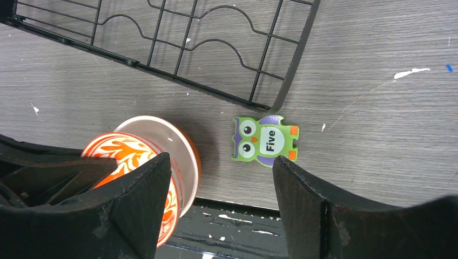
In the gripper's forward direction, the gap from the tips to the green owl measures 6.8cm.
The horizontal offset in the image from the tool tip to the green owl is 4.2cm to the right.
